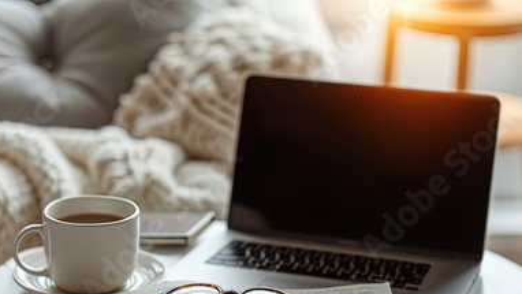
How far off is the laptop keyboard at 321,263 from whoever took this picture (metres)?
1.53 metres
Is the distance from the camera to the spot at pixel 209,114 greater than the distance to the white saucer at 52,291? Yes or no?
yes
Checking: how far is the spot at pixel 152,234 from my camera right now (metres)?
1.59 metres
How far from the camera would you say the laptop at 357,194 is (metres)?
1.60 metres
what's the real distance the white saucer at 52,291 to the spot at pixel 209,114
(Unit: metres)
0.66 metres
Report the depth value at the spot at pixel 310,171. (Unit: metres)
1.62 metres
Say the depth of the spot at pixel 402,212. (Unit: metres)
1.57 metres
